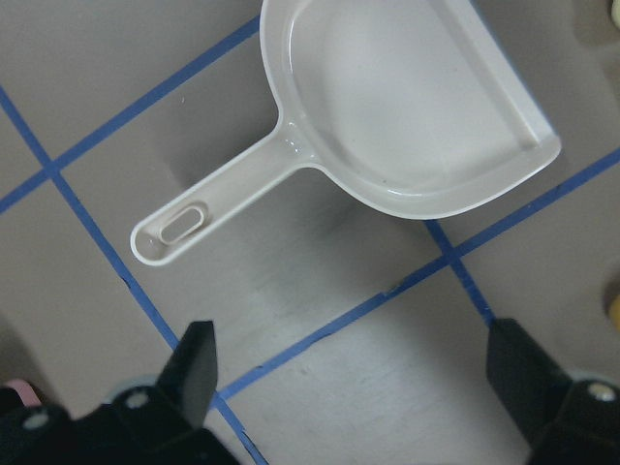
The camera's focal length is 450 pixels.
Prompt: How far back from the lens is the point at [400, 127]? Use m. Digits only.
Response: 0.350

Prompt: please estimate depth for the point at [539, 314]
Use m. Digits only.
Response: 0.364

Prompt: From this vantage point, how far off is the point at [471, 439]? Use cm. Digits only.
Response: 37.3

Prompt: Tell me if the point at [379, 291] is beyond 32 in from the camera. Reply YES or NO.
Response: NO

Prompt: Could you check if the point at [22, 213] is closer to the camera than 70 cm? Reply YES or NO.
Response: YES

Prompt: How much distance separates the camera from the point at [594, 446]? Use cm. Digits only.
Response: 8.6

